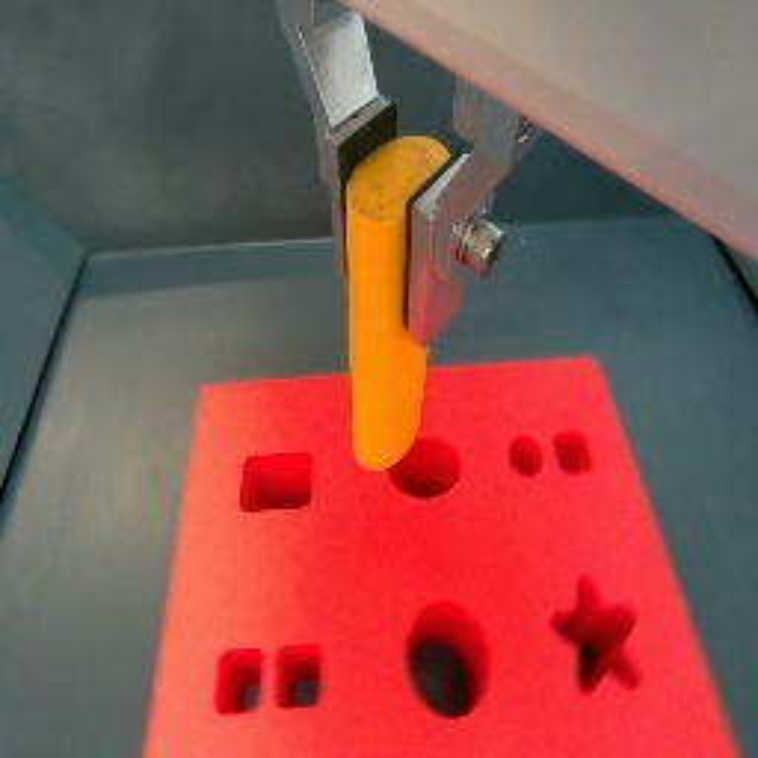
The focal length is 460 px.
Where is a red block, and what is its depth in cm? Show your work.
Pixel: (510, 584)
Edges: (176, 558), (664, 558)
Apparent size = 664 − 176 = 488 px
Actual size ≈ 22.8 cm
Depth = focal length × actual size ÷ apparent size = 460 × 22.8 ÷ 488 = 21.5 cm
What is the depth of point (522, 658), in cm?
19.4
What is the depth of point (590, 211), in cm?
40.3
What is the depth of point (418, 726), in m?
0.182
